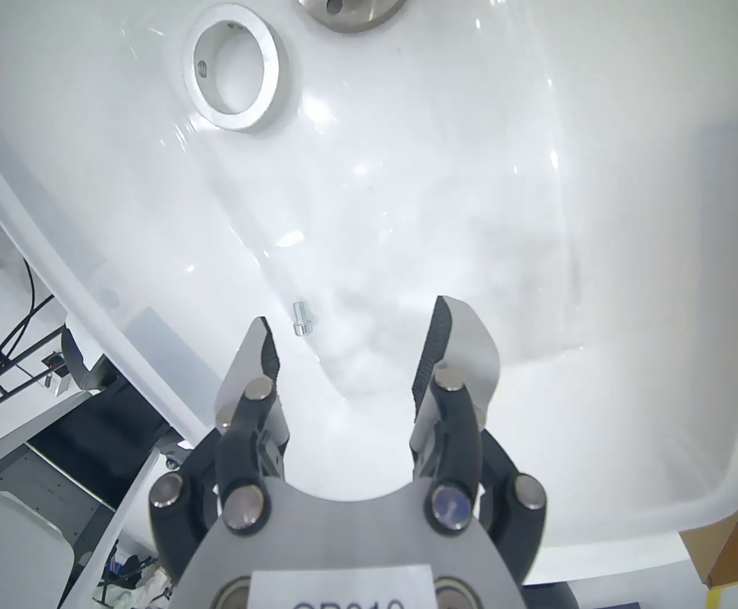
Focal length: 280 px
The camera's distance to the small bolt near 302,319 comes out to 8.1 inches.
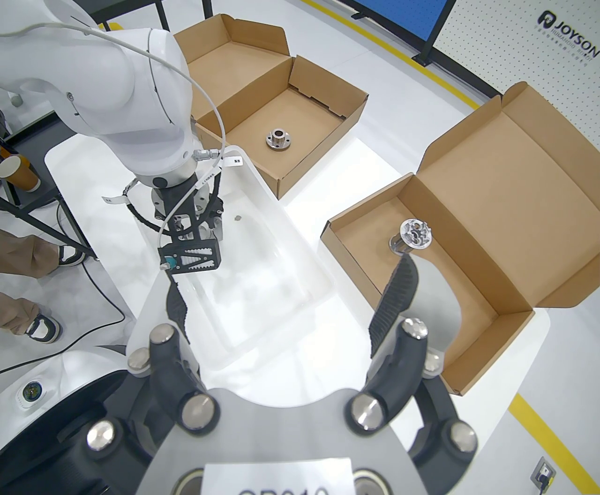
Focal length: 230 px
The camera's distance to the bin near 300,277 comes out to 16.0 inches.
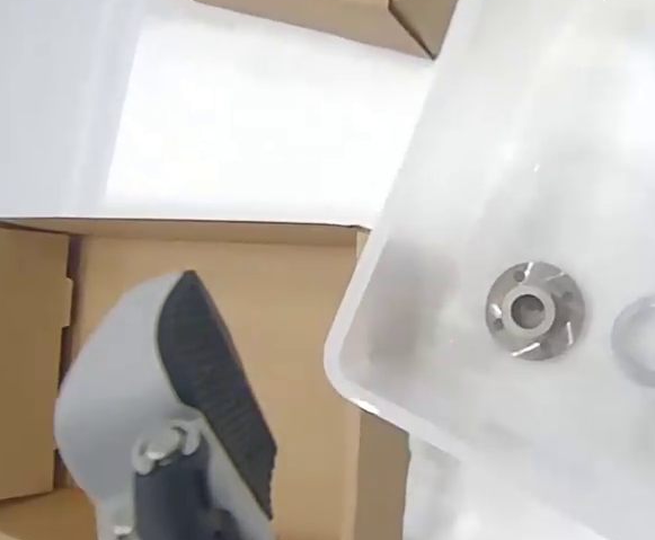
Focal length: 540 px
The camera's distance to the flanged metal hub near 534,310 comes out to 11.0 inches.
